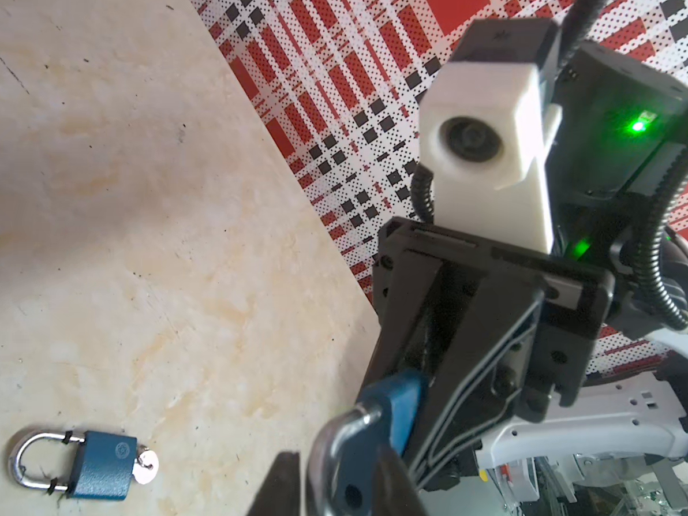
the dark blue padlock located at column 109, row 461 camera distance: 260 millimetres
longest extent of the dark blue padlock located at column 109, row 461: 95 millimetres
